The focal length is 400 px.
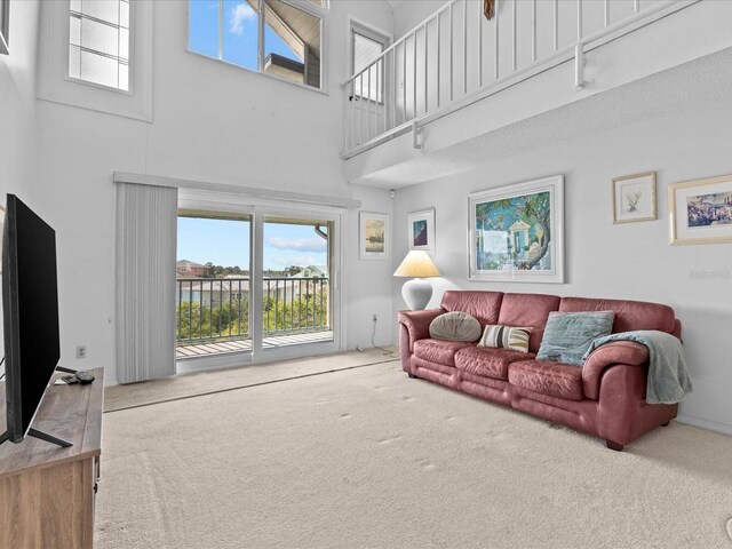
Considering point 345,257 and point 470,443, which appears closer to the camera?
point 470,443

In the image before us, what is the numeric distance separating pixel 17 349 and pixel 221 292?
3.68 m

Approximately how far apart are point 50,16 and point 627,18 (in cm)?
433

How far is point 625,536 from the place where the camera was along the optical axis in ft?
5.22

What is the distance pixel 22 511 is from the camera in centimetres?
103

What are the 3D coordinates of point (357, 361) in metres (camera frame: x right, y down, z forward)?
(-0.10, 1.00, 4.53)

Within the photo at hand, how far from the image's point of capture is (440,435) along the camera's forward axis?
2547mm

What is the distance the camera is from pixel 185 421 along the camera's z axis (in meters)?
2.78

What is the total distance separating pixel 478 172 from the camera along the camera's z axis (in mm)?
4352

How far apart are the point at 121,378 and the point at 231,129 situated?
8.83 feet

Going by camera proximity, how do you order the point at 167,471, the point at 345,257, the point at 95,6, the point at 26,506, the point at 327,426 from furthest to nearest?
the point at 345,257
the point at 95,6
the point at 327,426
the point at 167,471
the point at 26,506

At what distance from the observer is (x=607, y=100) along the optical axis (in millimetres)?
2643

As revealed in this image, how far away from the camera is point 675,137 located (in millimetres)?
2879

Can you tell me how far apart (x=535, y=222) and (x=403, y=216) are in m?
1.99

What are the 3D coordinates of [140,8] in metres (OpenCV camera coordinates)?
(-2.14, -2.52, 3.77)

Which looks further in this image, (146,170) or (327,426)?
(146,170)

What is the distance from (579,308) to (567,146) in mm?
1452

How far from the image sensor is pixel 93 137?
3541mm

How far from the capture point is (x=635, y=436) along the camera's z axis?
7.80ft

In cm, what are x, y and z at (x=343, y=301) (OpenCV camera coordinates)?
(-29, 34, 509)

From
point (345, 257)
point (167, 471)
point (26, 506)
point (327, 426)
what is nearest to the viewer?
point (26, 506)

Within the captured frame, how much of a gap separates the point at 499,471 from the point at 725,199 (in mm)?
2355

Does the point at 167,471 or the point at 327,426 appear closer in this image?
the point at 167,471
